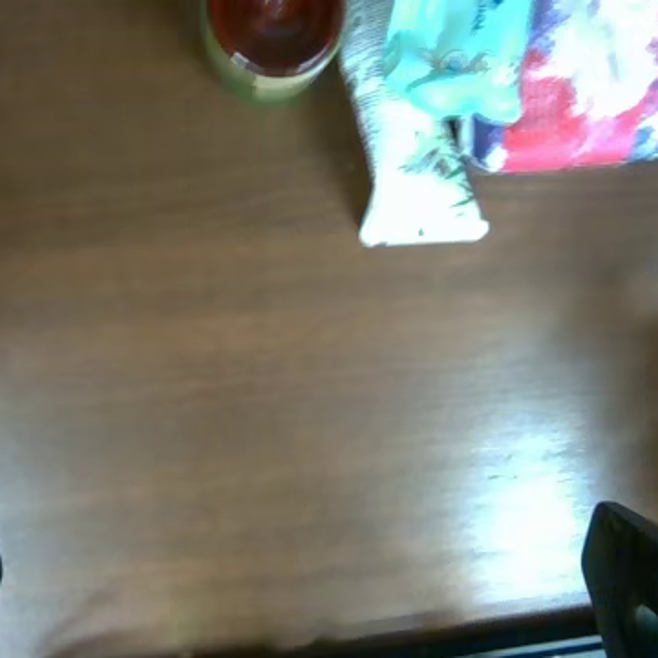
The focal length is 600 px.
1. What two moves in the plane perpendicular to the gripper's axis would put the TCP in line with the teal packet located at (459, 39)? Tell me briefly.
Move the gripper 0.078 metres right and 0.073 metres up.
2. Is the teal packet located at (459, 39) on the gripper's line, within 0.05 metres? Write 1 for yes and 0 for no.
0
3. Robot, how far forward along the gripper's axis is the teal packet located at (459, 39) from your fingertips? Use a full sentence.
The axial distance from the jaws to the teal packet located at (459, 39) is 0.244 metres.
